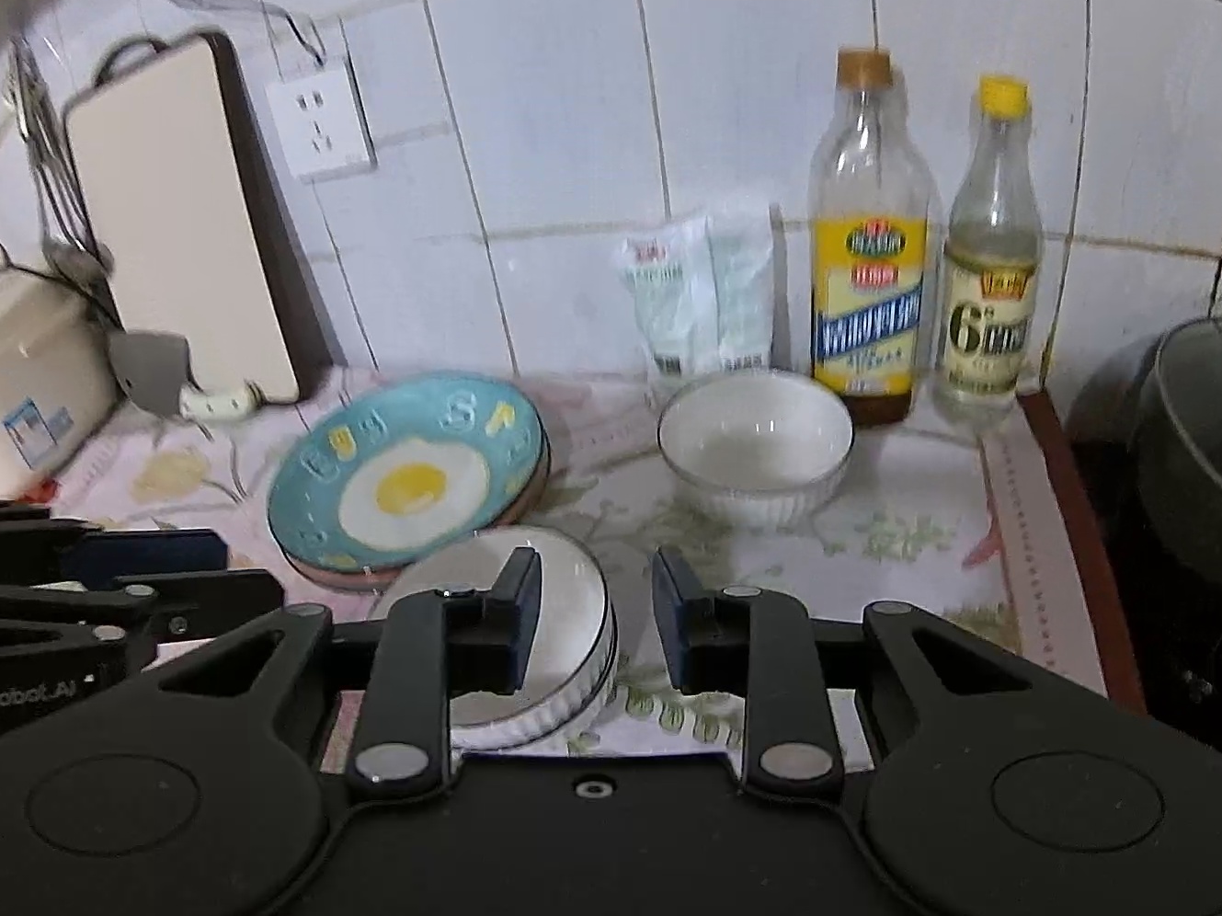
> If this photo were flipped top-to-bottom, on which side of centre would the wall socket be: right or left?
Left
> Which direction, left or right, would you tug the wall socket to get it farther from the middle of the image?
Left
